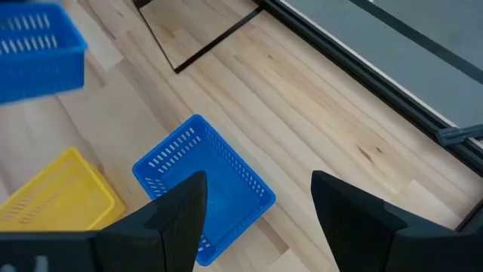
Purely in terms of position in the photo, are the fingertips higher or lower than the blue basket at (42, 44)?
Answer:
lower
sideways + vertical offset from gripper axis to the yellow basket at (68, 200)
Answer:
left: 26.8cm, down: 16.2cm
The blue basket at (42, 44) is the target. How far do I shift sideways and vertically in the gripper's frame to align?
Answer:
left: 26.2cm, up: 5.8cm
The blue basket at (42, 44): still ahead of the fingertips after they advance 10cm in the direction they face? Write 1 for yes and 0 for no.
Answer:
1
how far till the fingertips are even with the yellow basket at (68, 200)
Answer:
21.3cm
